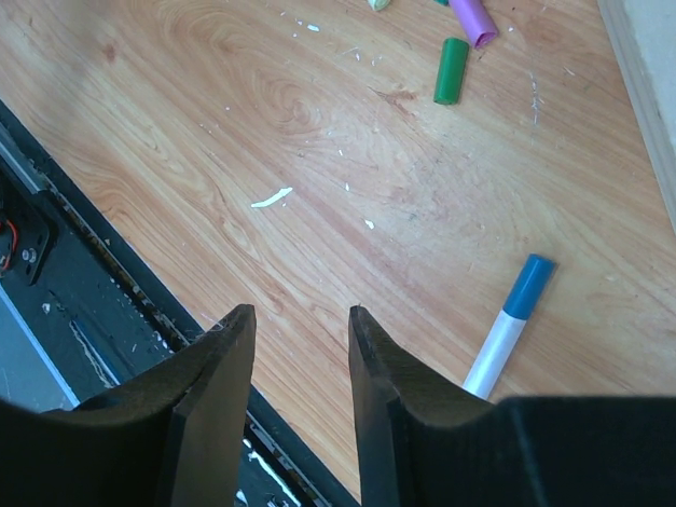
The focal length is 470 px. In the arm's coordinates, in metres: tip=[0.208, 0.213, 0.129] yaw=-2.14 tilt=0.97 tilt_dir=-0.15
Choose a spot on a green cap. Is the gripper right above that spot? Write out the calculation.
Green cap: at (450, 80)
Where the gripper would land: (421, 290)
Offset right in the picture ≈ 0.018 m
Offset up in the picture ≈ 0.106 m
Picture right, in the arm's axes = (cos(yaw), sin(yaw)) = (cos(-2.14), sin(-2.14)) = (-0.539, -0.842)
Picture up, in the arm's axes = (-sin(yaw), cos(yaw)) = (0.842, -0.539)
Move = offset right × picture right + offset up × picture up = 0.018 × (-0.539, -0.842) + 0.106 × (0.842, -0.539) = (0.080, -0.072) m
Target = tip + move = (0.208, 0.213) + (0.080, -0.072) = (0.288, 0.141) m
Distance to move = √(0.080² + (-0.072)²) = 0.108 m
Lined up (within 0.02 m)? 0.108 ≥ 0.02, so no
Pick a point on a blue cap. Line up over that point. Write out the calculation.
Blue cap: at (538, 269)
Where the gripper would land: (421, 290)
Offset right in the picture ≈ 0.058 m
Offset up in the picture ≈ 0.012 m
Picture right, in the arm's axes = (cos(yaw), sin(yaw)) = (cos(-2.14), sin(-2.14)) = (-0.539, -0.842)
Picture up, in the arm's axes = (-sin(yaw), cos(yaw)) = (0.842, -0.539)
Move = offset right × picture right + offset up × picture up = 0.058 × (-0.539, -0.842) + 0.012 × (0.842, -0.539) = (-0.021, -0.055) m
Target = tip + move = (0.208, 0.213) + (-0.021, -0.055) = (0.187, 0.158) m
Distance to move = √((-0.021)² + (-0.055)²) = 0.059 m
Lined up already (within 0.02 m)? 0.059 ≥ 0.02, so no
